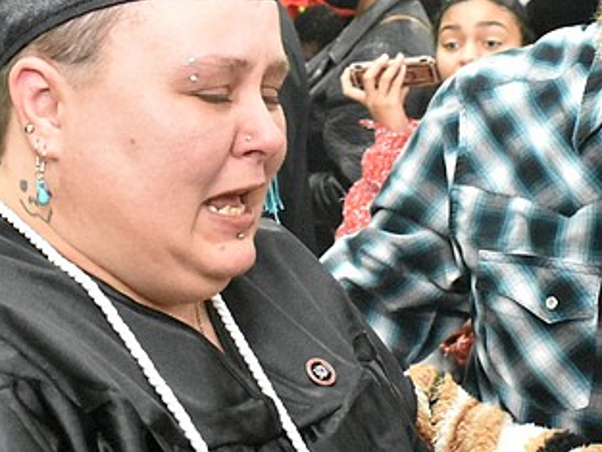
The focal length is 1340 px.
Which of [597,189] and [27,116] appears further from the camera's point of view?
[597,189]

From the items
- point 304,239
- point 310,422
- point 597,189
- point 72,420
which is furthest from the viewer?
point 304,239

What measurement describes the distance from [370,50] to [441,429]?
2.35m

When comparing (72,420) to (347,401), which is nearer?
(72,420)

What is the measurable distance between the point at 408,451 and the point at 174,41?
535mm

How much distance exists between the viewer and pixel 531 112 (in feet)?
5.78

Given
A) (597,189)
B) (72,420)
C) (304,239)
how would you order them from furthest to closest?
(304,239) > (597,189) > (72,420)

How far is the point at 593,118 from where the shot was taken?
5.54ft

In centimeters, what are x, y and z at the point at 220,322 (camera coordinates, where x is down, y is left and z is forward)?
(10, 9, 145)

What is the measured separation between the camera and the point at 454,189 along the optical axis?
5.88 feet

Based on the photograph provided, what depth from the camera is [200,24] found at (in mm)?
1274

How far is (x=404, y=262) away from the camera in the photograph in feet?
6.04

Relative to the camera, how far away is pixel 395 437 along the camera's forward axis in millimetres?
1479

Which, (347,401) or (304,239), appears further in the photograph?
(304,239)

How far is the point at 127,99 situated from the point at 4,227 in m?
0.19

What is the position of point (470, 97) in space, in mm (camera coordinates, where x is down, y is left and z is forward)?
(-175, -230, 1802)

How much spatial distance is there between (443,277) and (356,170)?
1750 mm

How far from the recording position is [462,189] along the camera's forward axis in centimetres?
177

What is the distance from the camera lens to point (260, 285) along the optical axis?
1.53m

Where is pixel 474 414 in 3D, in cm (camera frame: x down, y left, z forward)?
(23, -21, 160)

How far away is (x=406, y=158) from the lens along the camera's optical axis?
6.13 ft

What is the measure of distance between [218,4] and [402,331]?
2.39 feet

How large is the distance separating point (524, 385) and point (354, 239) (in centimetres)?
33
